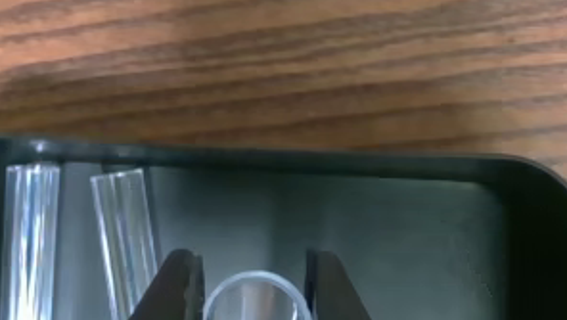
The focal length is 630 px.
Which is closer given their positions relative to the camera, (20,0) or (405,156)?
(405,156)

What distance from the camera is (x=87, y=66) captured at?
21.3cm

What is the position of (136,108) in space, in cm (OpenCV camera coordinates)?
(-5.0, -1.8, 21.3)

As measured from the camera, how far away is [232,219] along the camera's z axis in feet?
0.686

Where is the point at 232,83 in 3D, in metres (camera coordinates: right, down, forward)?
(-0.017, -0.026, 0.210)

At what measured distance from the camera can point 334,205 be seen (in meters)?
0.207

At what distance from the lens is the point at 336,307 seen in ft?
0.263

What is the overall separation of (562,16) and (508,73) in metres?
0.025

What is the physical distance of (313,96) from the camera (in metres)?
0.208

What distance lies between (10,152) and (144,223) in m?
0.048

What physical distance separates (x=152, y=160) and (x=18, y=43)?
6.8cm

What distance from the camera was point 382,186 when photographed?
0.676ft

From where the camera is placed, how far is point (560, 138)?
203 millimetres

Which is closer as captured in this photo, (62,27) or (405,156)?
(405,156)

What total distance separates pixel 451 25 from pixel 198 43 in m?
0.084

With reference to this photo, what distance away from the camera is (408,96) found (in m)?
0.206

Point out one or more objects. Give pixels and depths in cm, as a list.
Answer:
- black tray (221,160): 20.0 cm
